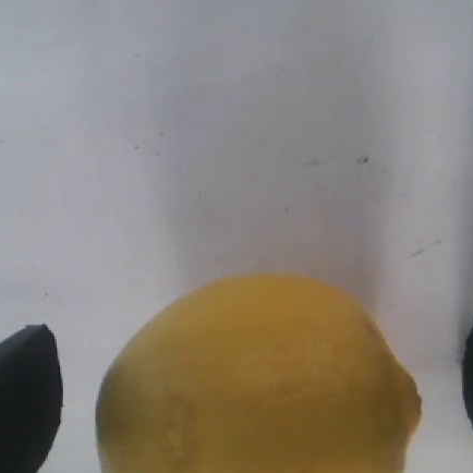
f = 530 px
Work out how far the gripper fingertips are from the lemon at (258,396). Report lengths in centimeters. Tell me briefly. Close to 3.1 centimetres.
